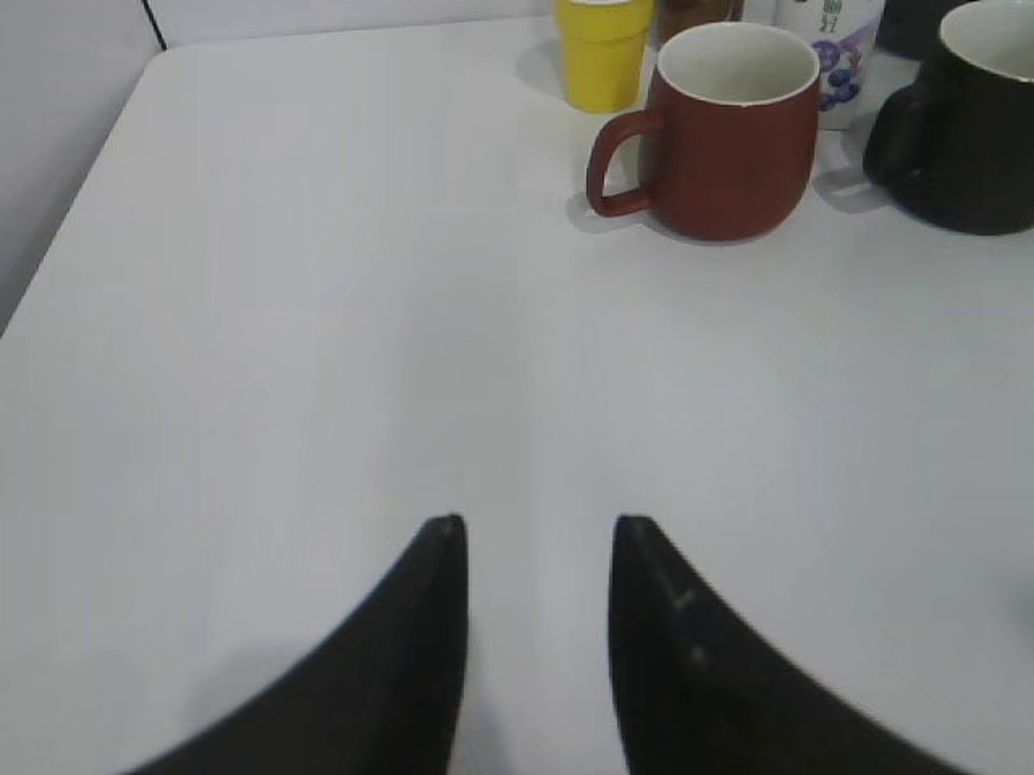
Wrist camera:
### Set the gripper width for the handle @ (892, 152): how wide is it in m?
0.022 metres

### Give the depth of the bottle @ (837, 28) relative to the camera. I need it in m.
0.439 metres

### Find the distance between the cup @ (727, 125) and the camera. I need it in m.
0.367 metres

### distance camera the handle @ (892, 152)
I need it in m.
0.393 metres

